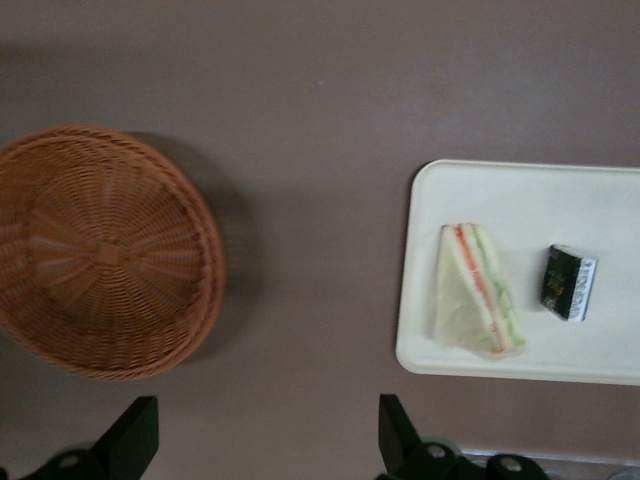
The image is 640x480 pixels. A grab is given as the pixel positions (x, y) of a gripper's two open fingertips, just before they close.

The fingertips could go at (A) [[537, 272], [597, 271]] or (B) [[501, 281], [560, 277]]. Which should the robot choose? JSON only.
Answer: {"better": "A", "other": "finger_hits_object"}

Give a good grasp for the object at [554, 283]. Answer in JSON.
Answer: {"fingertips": [[533, 278], [597, 286]]}

